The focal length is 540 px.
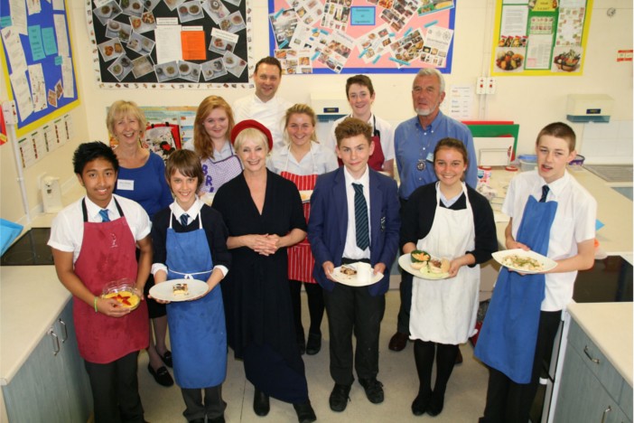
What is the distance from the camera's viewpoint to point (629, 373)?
1918 mm

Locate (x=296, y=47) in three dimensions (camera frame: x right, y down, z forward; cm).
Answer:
(-16, -130, 428)

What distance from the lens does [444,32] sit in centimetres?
427

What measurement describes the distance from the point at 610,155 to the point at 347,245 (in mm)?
3045

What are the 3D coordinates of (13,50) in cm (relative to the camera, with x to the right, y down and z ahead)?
(-175, -93, 311)

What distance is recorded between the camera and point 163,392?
10.2 ft

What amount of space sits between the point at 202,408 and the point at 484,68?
3.31m

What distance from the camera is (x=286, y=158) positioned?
326 centimetres

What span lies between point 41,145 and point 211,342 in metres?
1.87

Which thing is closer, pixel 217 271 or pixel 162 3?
pixel 217 271

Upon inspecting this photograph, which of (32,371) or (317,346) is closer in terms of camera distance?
(32,371)

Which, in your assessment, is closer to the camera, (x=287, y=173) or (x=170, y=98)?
(x=287, y=173)

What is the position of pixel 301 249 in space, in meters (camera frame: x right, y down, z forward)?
(-0.09, 0.22, 3.22)

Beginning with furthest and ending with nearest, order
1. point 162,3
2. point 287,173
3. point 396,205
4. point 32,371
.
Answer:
1. point 162,3
2. point 287,173
3. point 396,205
4. point 32,371

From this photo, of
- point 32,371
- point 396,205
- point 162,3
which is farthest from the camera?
point 162,3

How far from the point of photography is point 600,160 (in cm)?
458

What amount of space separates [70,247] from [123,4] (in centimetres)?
254

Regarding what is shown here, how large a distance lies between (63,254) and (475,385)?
2.34 meters

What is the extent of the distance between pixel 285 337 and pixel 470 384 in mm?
1187

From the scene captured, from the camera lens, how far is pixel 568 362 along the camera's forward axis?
2.41 m

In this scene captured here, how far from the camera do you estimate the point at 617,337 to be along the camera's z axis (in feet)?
7.02

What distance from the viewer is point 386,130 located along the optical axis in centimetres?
353

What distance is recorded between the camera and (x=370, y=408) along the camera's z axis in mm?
2986
